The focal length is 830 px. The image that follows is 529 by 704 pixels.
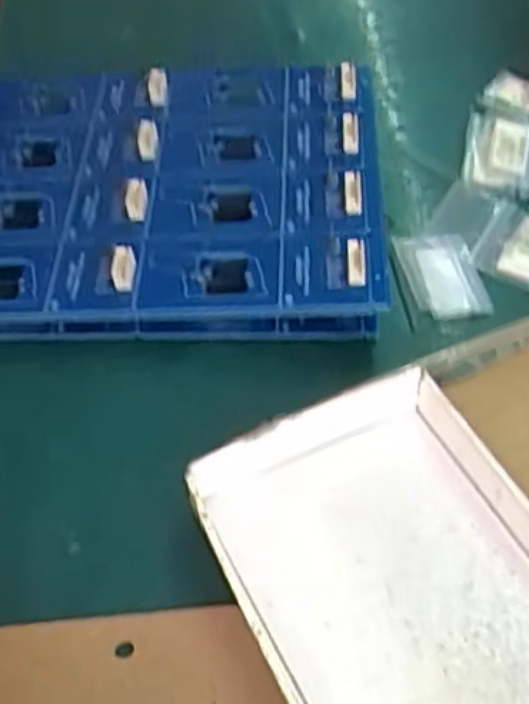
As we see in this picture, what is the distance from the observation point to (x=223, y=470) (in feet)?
0.902

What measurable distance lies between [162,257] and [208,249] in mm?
19

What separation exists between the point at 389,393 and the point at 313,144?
0.137m

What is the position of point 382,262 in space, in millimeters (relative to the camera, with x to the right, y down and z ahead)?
(46, -35, 328)

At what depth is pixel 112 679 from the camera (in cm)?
24.7

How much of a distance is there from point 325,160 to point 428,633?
208 mm

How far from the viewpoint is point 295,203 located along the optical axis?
0.352 metres

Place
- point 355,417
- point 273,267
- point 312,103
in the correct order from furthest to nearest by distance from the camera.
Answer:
point 312,103
point 273,267
point 355,417

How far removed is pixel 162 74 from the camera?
0.411 metres

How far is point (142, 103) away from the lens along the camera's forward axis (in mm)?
411

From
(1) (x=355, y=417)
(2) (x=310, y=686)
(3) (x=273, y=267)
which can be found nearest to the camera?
(2) (x=310, y=686)

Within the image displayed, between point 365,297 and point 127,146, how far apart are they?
0.467ft

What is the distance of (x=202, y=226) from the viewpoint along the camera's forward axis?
352mm

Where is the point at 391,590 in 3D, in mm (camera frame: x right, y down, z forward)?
(40, 75, 256)

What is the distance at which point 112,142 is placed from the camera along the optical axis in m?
0.390

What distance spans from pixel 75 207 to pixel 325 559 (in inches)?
7.46

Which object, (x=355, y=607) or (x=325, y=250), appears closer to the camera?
(x=355, y=607)

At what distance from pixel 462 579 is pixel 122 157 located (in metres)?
0.237

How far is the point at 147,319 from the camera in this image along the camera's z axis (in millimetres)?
328

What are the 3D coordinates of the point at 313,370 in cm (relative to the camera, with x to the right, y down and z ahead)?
(1.9, 0.8, 32.9)

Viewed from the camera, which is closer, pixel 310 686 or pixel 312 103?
pixel 310 686

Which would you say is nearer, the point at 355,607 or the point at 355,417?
the point at 355,607

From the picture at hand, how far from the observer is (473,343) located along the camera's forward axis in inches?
11.94
